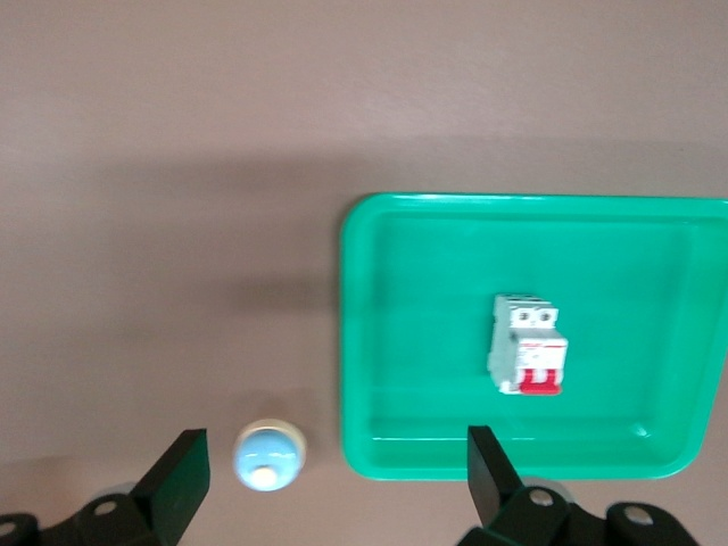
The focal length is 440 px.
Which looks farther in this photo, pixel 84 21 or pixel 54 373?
pixel 54 373

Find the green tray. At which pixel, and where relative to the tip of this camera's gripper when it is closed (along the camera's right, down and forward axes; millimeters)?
(364, 341), offset (9, -1, 220)

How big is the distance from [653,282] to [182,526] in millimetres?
411

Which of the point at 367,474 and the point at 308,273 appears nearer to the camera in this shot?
the point at 308,273

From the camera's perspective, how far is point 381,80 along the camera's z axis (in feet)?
1.107

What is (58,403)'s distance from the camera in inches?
16.06

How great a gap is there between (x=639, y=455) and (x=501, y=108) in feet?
1.149

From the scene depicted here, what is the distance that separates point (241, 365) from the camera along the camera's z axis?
15.82 inches

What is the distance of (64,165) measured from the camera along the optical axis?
0.348m

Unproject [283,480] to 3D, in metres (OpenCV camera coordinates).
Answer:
(-0.075, 0.187, 0.397)

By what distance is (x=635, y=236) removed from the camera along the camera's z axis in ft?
1.235

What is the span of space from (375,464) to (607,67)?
1.270ft

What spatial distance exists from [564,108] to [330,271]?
230 millimetres

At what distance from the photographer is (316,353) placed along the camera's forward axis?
1.314 feet

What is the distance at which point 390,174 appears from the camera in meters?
0.358

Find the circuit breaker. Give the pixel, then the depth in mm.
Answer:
(527, 344), 333 mm

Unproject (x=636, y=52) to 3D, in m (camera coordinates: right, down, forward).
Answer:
(0.208, -0.171, 0.337)

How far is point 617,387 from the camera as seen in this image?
1.372ft

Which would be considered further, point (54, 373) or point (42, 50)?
point (54, 373)
